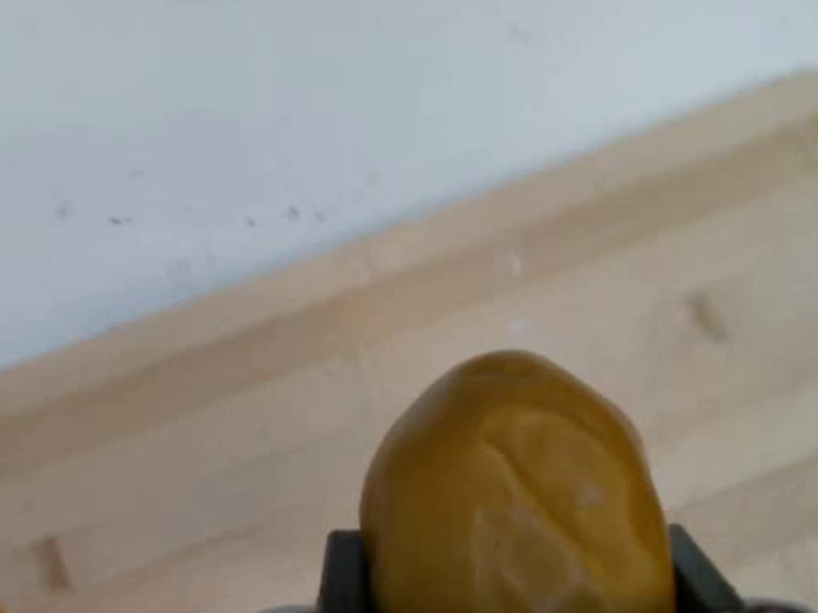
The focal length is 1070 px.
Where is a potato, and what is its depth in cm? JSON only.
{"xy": [518, 548], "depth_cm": 14.7}
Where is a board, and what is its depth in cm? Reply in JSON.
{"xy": [272, 433], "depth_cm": 39.1}
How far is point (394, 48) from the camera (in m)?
0.471
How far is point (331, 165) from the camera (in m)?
0.449
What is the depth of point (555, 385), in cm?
16.8
